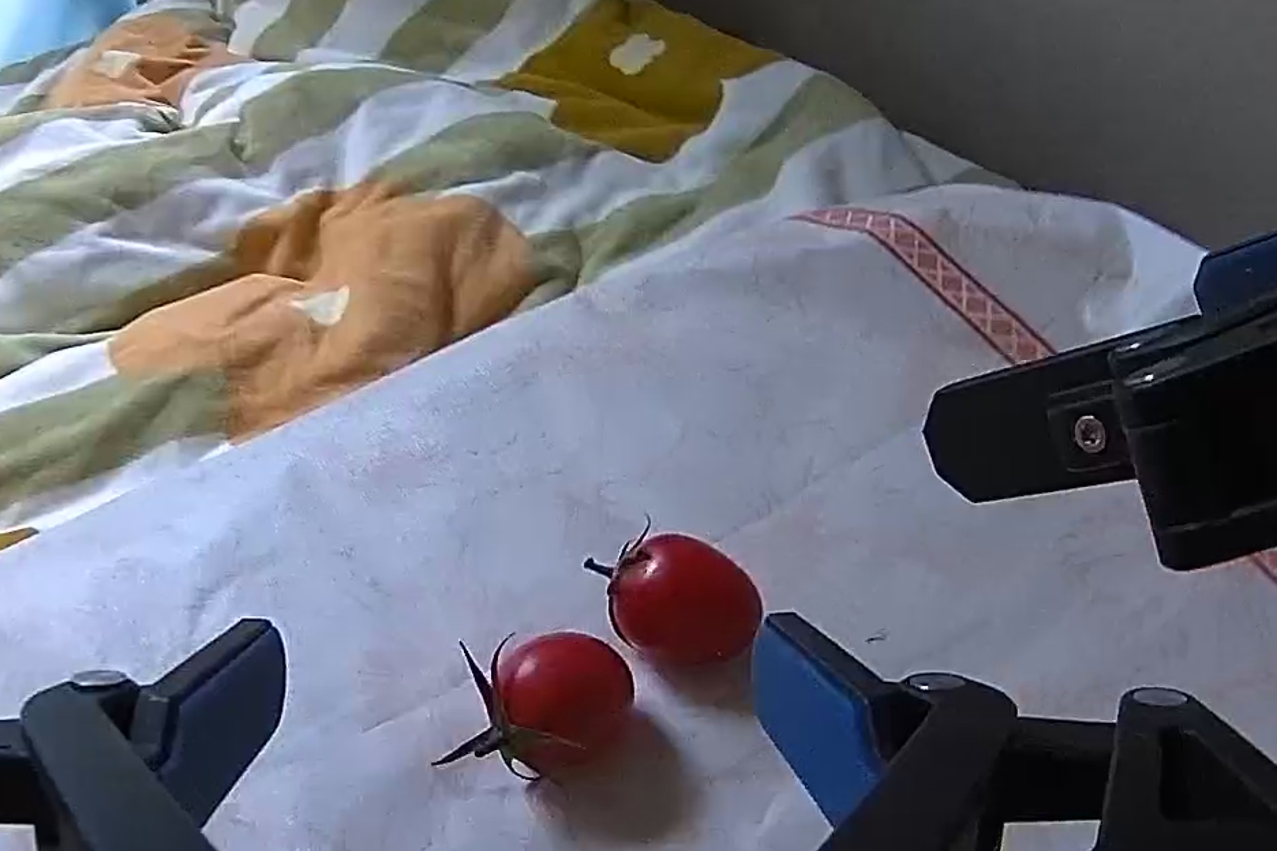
The tomato at (682, 602) — how wide is it in reality?
A) 5.2 centimetres B) 8.1 centimetres C) 2.2 centimetres D) 3.4 centimetres
D)
How far off is the tomato at (682, 602) from whoever took this picture?
A) 35.2 centimetres B) 15.6 centimetres C) 10.4 centimetres D) 23.4 centimetres
D)
